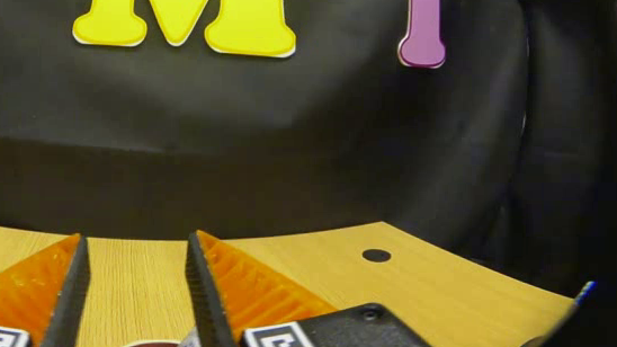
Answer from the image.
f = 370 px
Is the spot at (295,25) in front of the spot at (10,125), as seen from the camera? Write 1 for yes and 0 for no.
0
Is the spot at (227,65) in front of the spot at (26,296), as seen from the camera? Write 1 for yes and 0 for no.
0
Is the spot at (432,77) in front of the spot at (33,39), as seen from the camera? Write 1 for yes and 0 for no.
0
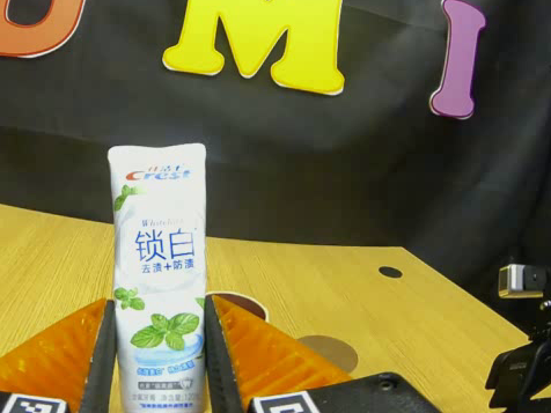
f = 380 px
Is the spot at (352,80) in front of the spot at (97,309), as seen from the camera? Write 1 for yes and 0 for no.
0
